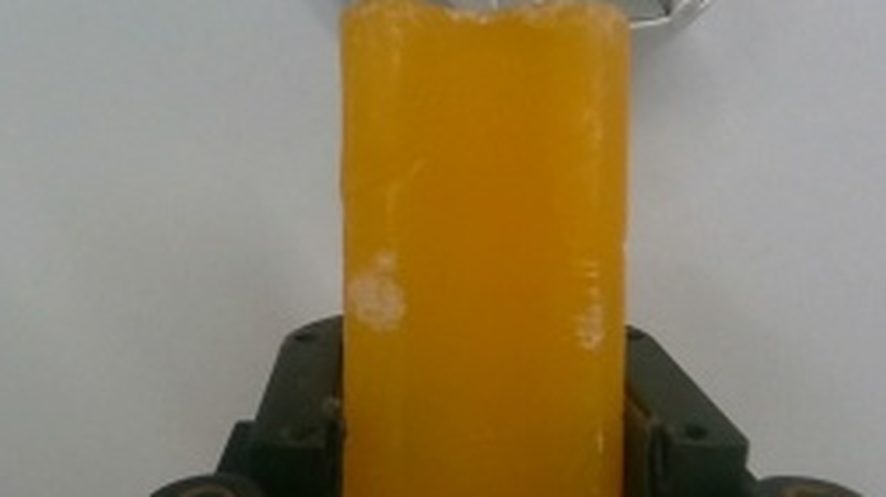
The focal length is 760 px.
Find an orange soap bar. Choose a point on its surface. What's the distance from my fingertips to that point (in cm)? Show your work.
Where the fingertips would meet: at (458, 379), depth ≈ 11.2 cm
Orange soap bar: at (485, 96), depth ≈ 8.0 cm
Forward = object depth - fingertip depth = 8.0 - 11.2 = -3.2 cm
Right of the fingertips ≈ 0.0 cm
Down from the fingertips ≈ -3.2 cm
Distance = sqrt(forward^2 + right^2 + down^2) = sqrt((-3.2)^2 + 0.0^2 + (-3.2)^2) = 4.5 cm
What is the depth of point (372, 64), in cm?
8.1
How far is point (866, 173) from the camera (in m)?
0.245
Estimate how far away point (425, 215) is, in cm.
8.2
